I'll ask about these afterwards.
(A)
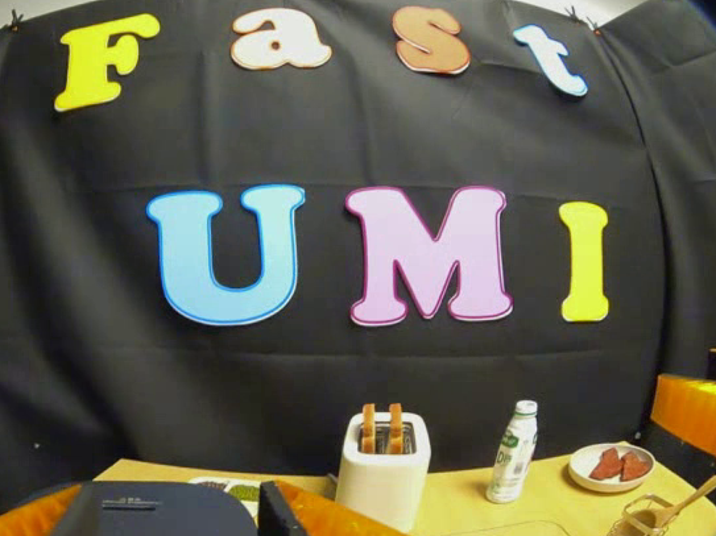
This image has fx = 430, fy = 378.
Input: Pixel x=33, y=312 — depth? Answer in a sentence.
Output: The camera is 74.6 cm from pixel x=33, y=312.
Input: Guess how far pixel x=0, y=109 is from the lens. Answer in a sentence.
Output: It's about 76.7 cm away.
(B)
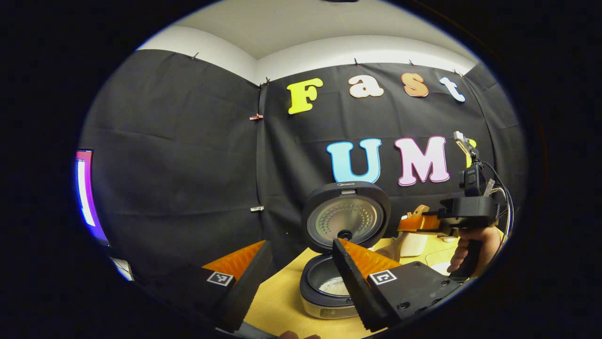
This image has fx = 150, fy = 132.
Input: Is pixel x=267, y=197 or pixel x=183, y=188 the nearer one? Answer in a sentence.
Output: Pixel x=183, y=188 is nearer the lens.
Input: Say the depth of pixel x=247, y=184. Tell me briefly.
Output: Maybe 97.8 cm.
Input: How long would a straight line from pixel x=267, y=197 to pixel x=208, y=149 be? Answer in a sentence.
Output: My estimate is 56.2 cm.
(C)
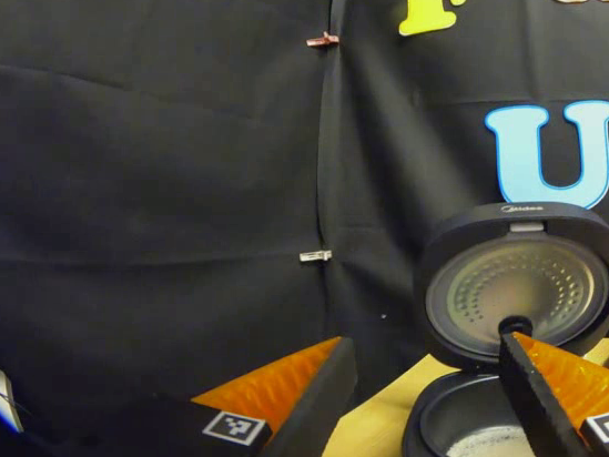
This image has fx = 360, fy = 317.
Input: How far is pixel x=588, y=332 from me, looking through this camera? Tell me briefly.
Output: Roughly 31.8 cm from the viewpoint.
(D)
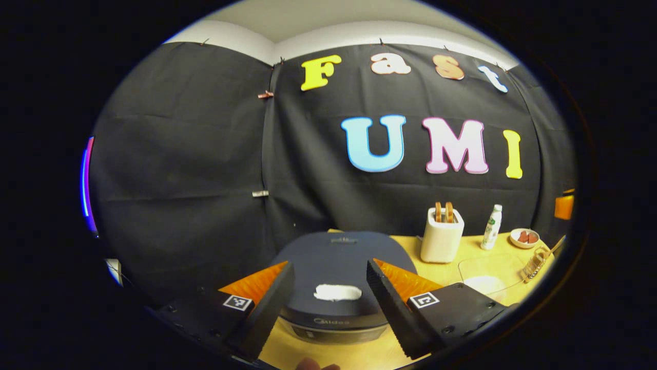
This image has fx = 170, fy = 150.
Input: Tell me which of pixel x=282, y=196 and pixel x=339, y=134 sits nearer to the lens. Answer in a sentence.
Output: It looks like pixel x=339, y=134 is nearer.
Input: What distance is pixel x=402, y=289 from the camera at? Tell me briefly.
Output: 8.2 cm from the camera.
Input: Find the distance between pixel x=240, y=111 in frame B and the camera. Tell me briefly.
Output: About 96.3 cm from the camera.
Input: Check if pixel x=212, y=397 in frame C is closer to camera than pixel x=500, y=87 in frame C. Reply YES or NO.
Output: YES
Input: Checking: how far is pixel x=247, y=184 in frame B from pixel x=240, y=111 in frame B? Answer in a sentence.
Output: It comes to 60.6 cm.
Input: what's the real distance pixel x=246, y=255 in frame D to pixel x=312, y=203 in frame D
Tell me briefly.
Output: Close to 56.2 cm.
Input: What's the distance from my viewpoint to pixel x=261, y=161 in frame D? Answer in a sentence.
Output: I'd estimate 97.4 cm.
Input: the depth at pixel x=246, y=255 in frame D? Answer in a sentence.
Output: It's 83.6 cm away.
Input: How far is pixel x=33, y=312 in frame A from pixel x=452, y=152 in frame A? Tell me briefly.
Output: Estimated: 106.2 cm.
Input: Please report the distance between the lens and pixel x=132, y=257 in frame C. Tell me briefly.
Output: Close to 74.3 cm.
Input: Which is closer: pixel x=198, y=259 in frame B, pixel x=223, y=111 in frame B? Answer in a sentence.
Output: Pixel x=198, y=259 in frame B is closer.
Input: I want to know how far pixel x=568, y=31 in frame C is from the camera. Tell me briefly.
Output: 58.7 cm.
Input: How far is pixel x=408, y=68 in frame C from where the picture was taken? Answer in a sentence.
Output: Its depth is about 91.2 cm.
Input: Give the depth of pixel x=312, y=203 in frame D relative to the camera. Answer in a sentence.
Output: It's 95.2 cm away.
